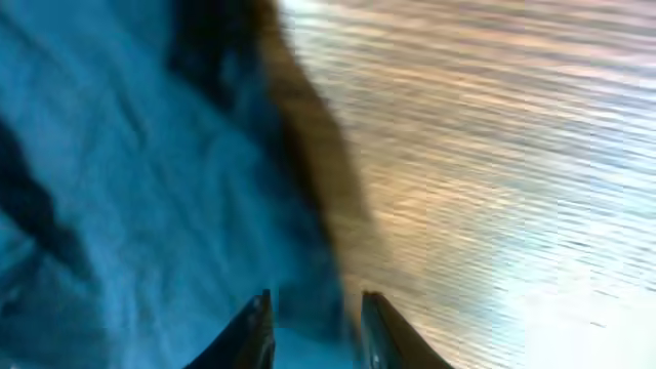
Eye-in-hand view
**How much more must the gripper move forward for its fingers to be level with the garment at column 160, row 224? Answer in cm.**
The axial distance from the jaws to the garment at column 160, row 224 is 4.7 cm.

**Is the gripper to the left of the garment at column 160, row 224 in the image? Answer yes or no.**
No.

